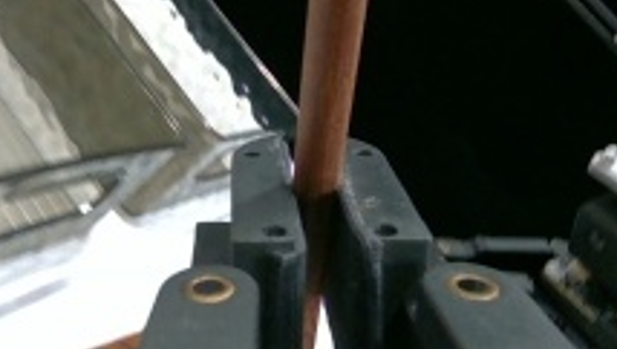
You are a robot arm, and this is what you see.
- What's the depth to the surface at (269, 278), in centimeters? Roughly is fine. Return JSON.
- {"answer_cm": 8}
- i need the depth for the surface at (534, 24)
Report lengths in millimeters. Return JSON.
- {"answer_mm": 1138}
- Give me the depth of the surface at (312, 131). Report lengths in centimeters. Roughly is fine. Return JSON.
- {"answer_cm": 9}
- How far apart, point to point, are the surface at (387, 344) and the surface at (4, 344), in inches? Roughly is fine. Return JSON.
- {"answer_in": 8}
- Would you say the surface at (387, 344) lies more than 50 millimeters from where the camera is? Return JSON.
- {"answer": true}
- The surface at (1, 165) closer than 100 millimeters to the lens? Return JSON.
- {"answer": false}
